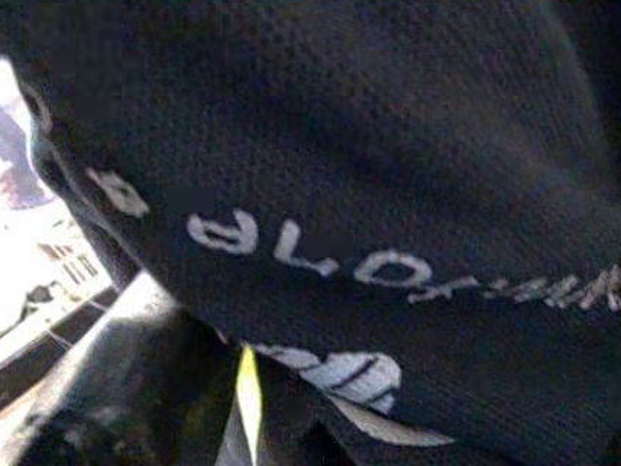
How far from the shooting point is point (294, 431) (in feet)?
0.243

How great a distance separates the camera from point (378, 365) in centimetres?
6.1

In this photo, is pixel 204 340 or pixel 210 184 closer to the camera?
pixel 210 184

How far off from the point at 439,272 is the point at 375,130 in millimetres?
16

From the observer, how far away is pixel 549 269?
0.193 feet

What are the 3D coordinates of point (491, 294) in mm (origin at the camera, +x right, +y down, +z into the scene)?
(19, 7, 61)

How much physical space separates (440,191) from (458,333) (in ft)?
0.057

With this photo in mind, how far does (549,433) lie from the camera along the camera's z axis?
0.212ft

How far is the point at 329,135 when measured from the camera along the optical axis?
5.2 centimetres

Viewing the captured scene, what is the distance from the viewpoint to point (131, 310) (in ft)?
0.234

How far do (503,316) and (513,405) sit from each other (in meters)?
0.010

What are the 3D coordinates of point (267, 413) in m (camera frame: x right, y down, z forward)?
(-0.005, 0.023, 0.074)

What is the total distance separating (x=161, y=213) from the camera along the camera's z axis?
5.7 cm

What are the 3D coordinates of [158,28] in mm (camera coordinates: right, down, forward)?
(-13, -17, 50)

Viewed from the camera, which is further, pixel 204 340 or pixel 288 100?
pixel 204 340

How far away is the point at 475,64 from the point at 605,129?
0.019 m

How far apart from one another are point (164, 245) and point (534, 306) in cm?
4.1

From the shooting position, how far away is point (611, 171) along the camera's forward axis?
0.198ft

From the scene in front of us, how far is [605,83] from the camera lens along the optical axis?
0.193ft

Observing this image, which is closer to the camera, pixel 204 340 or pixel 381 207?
pixel 381 207
